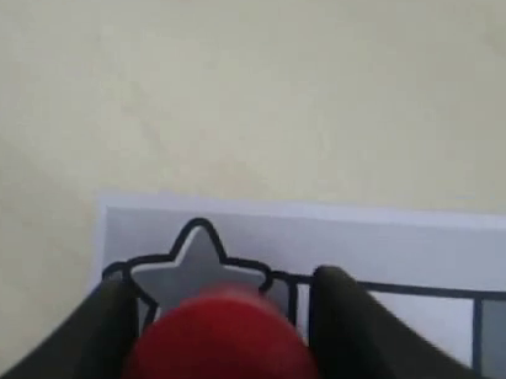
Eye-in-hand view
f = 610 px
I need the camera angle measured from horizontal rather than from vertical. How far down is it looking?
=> 84°.
